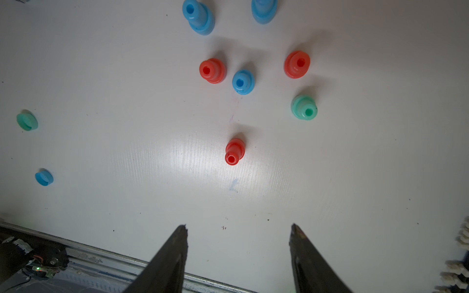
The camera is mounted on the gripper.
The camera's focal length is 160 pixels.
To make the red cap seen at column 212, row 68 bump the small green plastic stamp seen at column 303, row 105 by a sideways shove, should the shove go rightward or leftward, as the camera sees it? Rightward.
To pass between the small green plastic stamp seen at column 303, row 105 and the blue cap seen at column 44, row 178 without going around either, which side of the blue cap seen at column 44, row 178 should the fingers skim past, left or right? Right.
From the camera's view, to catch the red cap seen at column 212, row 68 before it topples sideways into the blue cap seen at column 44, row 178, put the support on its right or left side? Left.
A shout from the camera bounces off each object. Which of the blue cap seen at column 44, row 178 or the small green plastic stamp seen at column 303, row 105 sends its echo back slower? The blue cap.
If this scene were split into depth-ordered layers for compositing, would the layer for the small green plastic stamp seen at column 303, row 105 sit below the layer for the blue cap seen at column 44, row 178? No.
